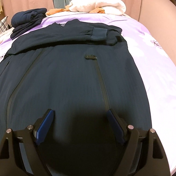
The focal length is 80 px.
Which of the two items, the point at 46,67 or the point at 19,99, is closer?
the point at 19,99

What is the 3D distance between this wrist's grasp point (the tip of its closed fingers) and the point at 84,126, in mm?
31

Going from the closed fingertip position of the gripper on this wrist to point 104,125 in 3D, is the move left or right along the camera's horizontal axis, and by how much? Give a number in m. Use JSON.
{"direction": "right", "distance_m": 0.031}

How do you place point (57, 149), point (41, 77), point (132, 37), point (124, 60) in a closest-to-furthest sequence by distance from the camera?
point (57, 149) → point (41, 77) → point (124, 60) → point (132, 37)

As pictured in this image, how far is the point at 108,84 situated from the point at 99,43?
15.0 cm

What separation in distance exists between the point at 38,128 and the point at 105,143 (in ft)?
0.269

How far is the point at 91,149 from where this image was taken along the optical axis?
82mm

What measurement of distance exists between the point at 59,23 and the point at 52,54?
0.428 meters

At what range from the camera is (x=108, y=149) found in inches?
3.23

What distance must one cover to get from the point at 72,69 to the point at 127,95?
0.107 meters

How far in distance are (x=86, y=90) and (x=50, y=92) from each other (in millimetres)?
58

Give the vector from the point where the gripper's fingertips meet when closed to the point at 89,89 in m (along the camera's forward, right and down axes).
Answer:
(0.001, 0.011, -0.035)

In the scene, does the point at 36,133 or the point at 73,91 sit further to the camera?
the point at 73,91

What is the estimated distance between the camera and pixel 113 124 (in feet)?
0.284

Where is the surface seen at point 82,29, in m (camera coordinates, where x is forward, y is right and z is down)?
(0.247, -0.017, -0.214)

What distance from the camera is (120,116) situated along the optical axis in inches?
4.31

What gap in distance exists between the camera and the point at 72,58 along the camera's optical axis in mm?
169

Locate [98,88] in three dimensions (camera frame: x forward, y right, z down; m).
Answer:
(0.131, 0.016, 0.001)

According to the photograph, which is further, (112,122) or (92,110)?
(92,110)

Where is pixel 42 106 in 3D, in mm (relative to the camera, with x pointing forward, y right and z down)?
(108, -68, 29)

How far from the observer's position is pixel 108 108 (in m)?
0.115

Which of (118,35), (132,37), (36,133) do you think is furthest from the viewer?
(132,37)

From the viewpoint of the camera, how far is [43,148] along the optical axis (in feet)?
0.253

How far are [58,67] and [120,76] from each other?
4.72 inches

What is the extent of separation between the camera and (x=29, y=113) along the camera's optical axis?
0.099m

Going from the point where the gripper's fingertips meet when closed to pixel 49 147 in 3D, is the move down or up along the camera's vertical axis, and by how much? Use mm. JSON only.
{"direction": "down", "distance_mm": 42}

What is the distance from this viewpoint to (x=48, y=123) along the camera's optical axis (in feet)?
0.279
